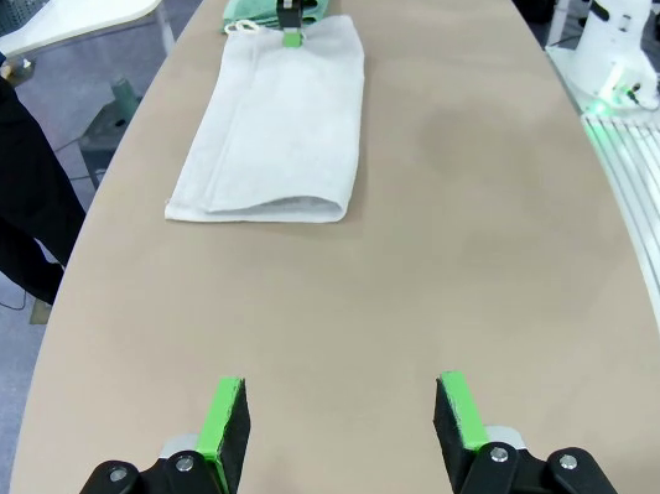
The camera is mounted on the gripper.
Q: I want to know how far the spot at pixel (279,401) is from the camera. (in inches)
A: Approx. 13.2 in
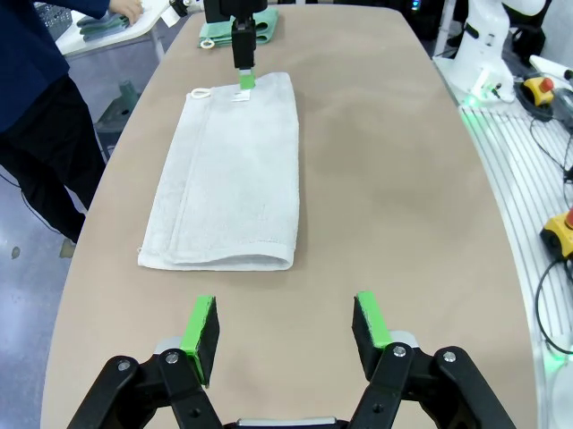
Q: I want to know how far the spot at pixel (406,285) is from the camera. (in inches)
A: Approx. 13.7 in
